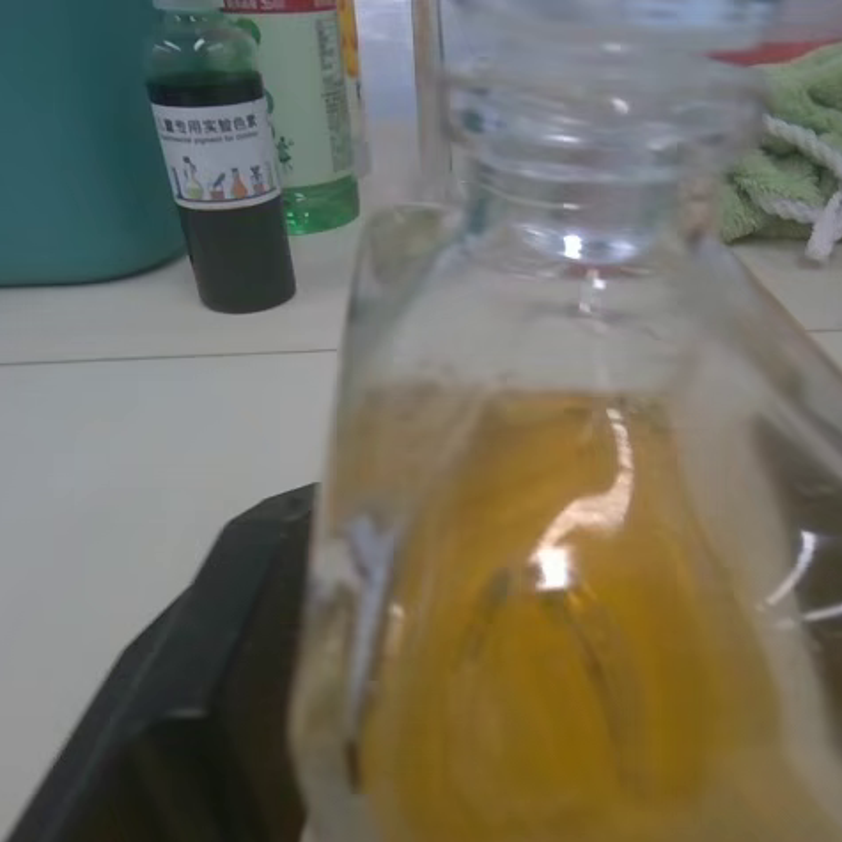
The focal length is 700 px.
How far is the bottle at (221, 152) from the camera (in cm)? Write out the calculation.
Actual span ≈ 3.6 cm
Opposite edges: (166, 163), (272, 142)
Span in pixels = √((272 - 166)² + (163 - 142)²) = 108 px
Depth = focal length · actual span / span in pixels = 700 · 3.6 / 108 = 23.3 cm
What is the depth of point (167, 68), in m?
0.225
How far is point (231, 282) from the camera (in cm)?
26.1
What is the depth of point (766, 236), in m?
0.330
